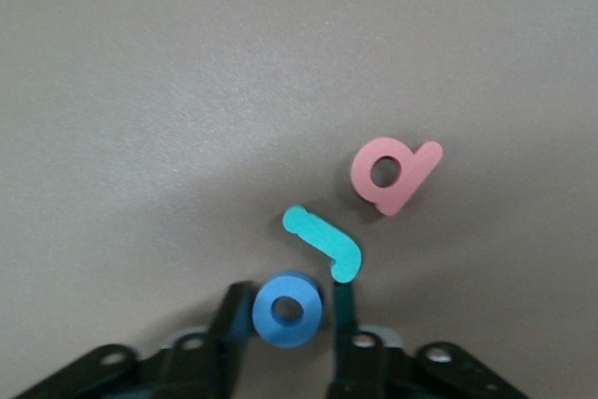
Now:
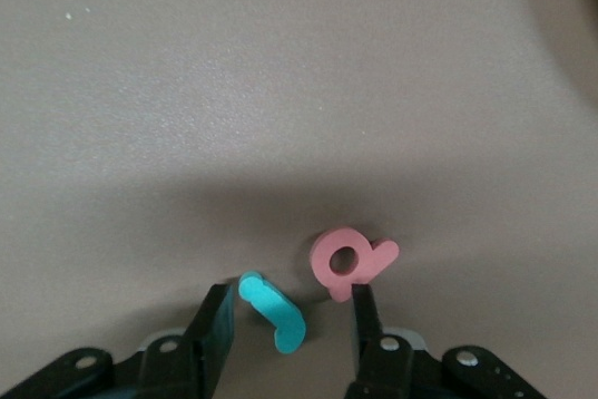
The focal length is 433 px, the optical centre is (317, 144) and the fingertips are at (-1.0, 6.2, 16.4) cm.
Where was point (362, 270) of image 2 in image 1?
[407, 177]
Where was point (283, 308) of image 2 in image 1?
[334, 237]
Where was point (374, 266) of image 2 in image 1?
[419, 172]
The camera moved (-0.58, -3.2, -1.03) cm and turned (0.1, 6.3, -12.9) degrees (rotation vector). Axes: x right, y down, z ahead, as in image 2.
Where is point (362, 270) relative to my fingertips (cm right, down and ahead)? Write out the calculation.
Same point in image 1: (407, 177)
Lens distortion: small
With the camera's turn undone = (407, 177) rotated by (-0.1, -6.3, 12.9) degrees = (349, 191)
Disparity in y = 191 − 270 = -79 px
Pixels from centre = 191 − 144 = 47 px
Depth = (focal length × move down − pixels from centre × move ahead) ÷ disparity = (433 × (-3.2) − 47 × (-1.03)) ÷ (-79) = (-1385.6 − (-48.41)) ÷ (-79) = -1337.19 ÷ (-79) = 16.9 cm
Right of the camera = (x − centre x) × depth ÷ focal length = (362 − 317) × 16.9 ÷ 433 = 1.8 cm
Down from the camera = (y − centre y) × depth ÷ focal length = (270 − 144) × 16.9 ÷ 433 = 4.9 cm
Offset = (right, down, depth) − fingertips = (1.8, 4.9, 16.9) − (-1.0, 6.2, 16.4) = (2.8, -1.3, 0.5) cm
Between the fingers? maybe
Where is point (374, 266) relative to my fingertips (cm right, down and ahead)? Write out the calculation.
Same point in image 1: (419, 172)
Lens distortion: small
With the camera's turn undone = (419, 172) rotated by (-0.1, -6.3, 12.9) degrees = (362, 189)
Disparity in y = 189 − 266 = -77 px
Pixels from centre = 189 − 144 = 45 px
Depth = (focal length × move down − pixels from centre × move ahead) ÷ disparity = (433 × (-3.2) − 45 × (-1.03)) ÷ (-77) = (-1385.6 − (-46.35)) ÷ (-77) = -1339.25 ÷ (-77) = 17.4 cm
Right of the camera = (x − centre x) × depth ÷ focal length = (374 − 317) × 17.4 ÷ 433 = 2.3 cm
Down from the camera = (y − centre y) × depth ÷ focal length = (266 − 144) × 17.4 ÷ 433 = 4.9 cm
Offset = (right, down, depth) − fingertips = (2.3, 4.9, 17.4) − (-1.0, 6.2, 16.4) = (3.3, -1.3, 1.0) cm
Between the fingers? maybe
